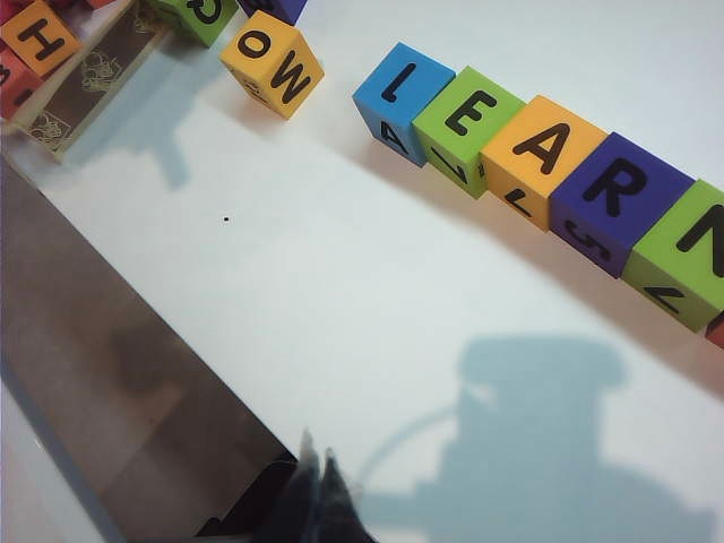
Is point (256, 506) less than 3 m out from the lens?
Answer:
yes
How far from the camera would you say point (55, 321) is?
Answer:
approx. 1.60 m
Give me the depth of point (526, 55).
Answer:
approx. 0.37 m
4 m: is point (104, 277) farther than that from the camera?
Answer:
no
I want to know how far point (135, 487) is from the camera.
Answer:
approx. 1.35 m
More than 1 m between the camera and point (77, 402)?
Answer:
yes
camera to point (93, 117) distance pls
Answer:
approx. 0.50 m
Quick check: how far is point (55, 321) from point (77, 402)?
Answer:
approx. 0.28 m
